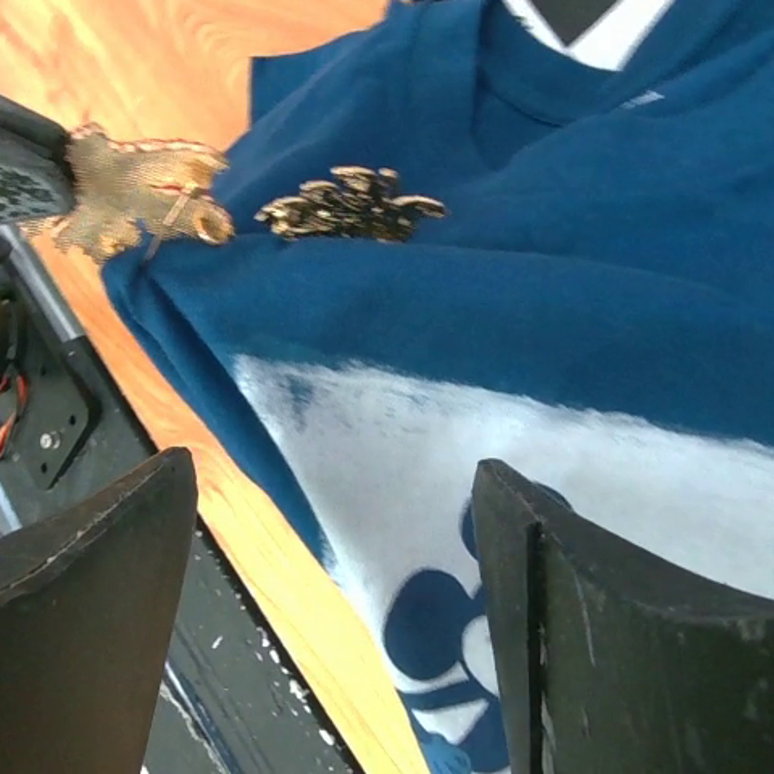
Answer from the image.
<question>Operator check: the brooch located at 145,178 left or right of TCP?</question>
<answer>left</answer>
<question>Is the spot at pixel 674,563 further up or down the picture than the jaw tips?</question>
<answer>down</answer>
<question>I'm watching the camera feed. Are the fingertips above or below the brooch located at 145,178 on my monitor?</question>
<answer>below</answer>
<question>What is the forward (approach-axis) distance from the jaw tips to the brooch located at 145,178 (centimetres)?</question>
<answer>3.8</answer>
